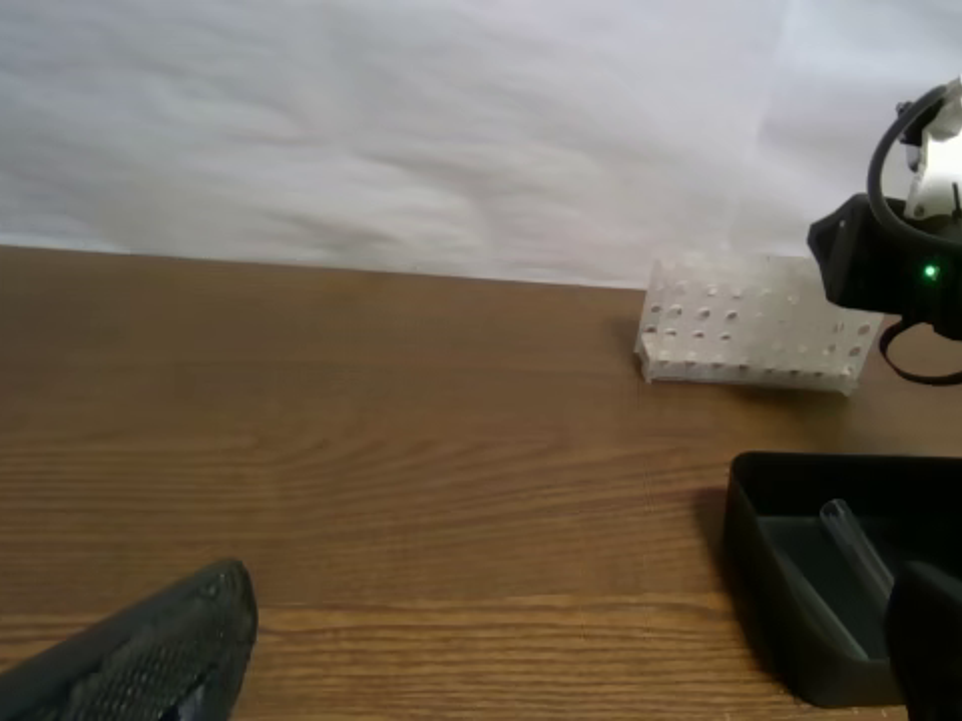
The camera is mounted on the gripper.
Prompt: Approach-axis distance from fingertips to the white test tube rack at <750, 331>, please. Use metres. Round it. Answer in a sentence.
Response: The gripper's remaining advance to be level with the white test tube rack at <750, 331> is 0.39m.

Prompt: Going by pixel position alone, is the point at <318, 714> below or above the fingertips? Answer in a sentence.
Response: In the shot, the point at <318, 714> is below the fingertips.

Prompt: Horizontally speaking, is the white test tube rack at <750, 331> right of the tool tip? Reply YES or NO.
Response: YES

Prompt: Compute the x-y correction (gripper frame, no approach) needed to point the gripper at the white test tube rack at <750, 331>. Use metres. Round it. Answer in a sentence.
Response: Aligning the claw with the white test tube rack at <750, 331> in the gripper's frame takes 0.12m to the right and 0.13m down.

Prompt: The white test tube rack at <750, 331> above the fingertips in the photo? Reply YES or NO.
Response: YES.

